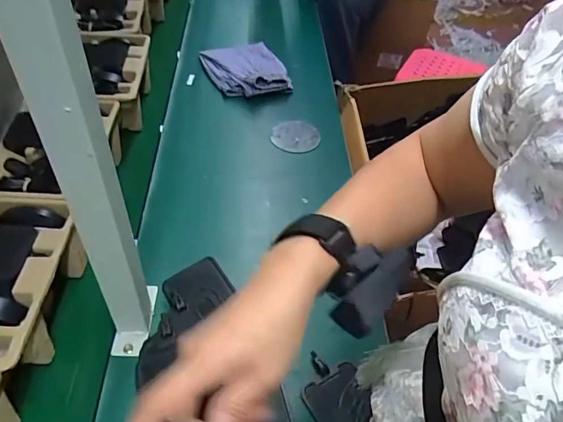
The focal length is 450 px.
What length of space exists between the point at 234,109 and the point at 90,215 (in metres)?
0.544

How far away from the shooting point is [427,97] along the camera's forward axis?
968 millimetres

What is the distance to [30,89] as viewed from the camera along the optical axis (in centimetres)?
31.0

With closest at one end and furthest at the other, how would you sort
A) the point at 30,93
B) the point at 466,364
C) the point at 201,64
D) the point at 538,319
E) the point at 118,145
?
the point at 538,319 → the point at 466,364 → the point at 30,93 → the point at 118,145 → the point at 201,64

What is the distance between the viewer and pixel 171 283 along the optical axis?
23.21 inches

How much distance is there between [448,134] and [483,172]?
4.8cm

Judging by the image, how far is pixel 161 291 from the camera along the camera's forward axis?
60.3 centimetres

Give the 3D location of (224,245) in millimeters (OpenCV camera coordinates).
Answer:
(-87, 53, 690)

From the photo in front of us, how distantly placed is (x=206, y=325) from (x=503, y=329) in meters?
0.172

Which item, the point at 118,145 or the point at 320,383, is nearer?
the point at 320,383

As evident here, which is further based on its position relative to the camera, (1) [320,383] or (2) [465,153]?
(1) [320,383]

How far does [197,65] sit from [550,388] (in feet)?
3.152

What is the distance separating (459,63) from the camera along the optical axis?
157.8 cm

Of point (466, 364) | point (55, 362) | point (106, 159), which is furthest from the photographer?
point (55, 362)

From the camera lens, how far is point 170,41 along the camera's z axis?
45.75 inches

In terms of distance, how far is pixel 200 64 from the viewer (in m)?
1.008

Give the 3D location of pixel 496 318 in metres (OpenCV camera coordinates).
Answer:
(0.098, 0.049, 0.206)

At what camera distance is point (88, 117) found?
33.8 centimetres

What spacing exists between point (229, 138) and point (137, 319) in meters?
0.399

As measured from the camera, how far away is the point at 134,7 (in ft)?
3.051

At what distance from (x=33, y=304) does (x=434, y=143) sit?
43.3 cm

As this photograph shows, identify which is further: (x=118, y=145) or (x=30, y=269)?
(x=118, y=145)

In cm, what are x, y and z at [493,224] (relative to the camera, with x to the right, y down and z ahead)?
(11.8, 0.8, 25.1)
